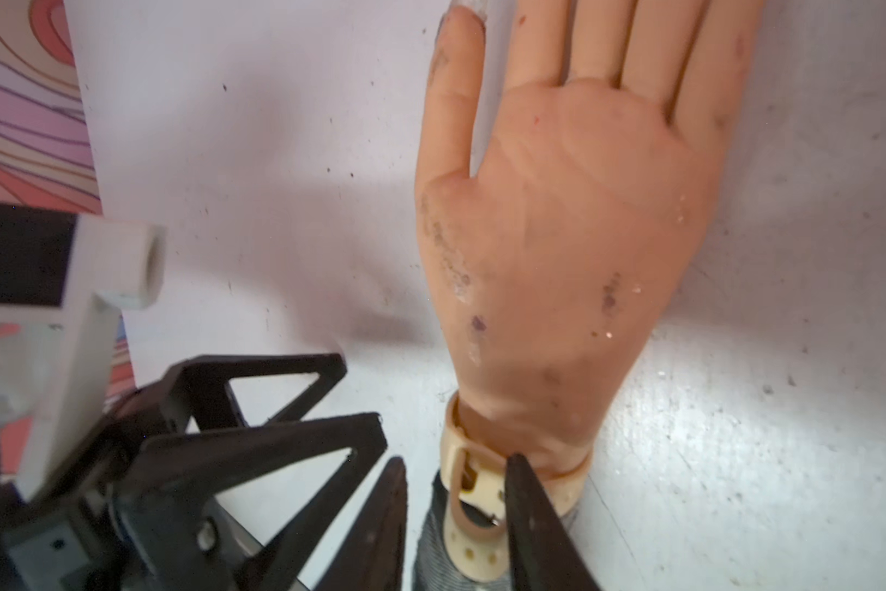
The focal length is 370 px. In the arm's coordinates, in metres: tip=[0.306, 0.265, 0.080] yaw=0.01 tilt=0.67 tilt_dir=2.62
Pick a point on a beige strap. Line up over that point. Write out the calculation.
Beige strap: at (459, 456)
Spot straight below the gripper: (514, 427)
Offset right in the picture ≈ -0.015 m
Offset up in the picture ≈ -0.010 m
Picture right, in the arm's axes = (cos(yaw), sin(yaw)) = (cos(0.01), sin(0.01)) = (1.000, 0.010)
Picture up, in the arm's axes = (-sin(yaw), cos(yaw)) = (-0.010, 1.000)
Move = offset right · picture right + offset up · picture up = -0.015 · (1.000, 0.010) + (-0.010) · (-0.010, 1.000) = (-0.015, -0.010) m
New position = tip + move = (0.306, 0.265) + (-0.015, -0.010) = (0.291, 0.255) m
Distance to move = √((-0.015)² + (-0.010)²) = 0.018 m
Already lined up (within 0.02 m)? 0.018 < 0.02, so yes
